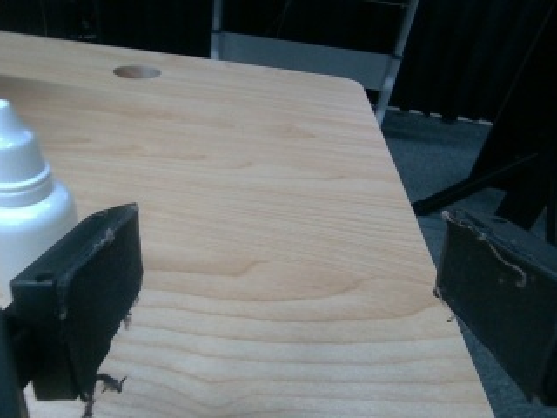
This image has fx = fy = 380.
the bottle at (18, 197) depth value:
4.4 inches.
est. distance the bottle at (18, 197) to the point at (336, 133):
10.4 inches.
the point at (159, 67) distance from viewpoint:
16.7 inches.
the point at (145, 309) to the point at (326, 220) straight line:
4.6 inches.
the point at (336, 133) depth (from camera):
13.1 inches.
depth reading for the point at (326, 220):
8.9 inches.
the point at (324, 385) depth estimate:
5.5 inches.
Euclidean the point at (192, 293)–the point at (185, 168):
4.3 inches.
